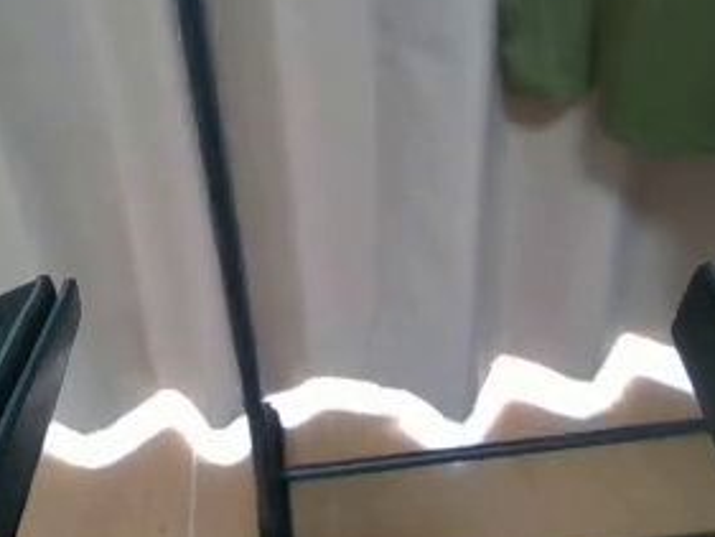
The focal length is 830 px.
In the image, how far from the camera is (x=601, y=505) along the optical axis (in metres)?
0.94

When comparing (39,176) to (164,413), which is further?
(164,413)

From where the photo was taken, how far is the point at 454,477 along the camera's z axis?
3.257ft

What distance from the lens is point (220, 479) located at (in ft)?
3.33

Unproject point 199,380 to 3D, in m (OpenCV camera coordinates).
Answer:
(-0.197, 0.138, 1.022)

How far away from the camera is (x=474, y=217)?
0.83 meters

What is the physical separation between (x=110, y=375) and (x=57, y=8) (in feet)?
1.48

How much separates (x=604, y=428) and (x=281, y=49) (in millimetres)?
591

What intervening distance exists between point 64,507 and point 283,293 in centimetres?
38.2

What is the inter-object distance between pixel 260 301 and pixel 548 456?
1.290ft

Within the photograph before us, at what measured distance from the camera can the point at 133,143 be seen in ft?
2.70

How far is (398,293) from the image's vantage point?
0.96 metres

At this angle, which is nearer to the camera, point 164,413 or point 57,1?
point 57,1

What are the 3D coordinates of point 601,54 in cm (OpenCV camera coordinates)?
(21.4, -18.8, 76.2)

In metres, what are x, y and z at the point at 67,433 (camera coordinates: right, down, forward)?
(-0.374, 0.212, 1.040)

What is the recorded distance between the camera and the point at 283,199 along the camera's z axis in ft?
3.06

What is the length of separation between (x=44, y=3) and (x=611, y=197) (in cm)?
58.4

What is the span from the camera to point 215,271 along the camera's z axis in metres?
0.90

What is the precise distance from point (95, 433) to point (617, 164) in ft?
2.31

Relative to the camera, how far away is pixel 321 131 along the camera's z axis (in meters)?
0.88

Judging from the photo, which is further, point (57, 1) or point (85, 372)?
point (85, 372)
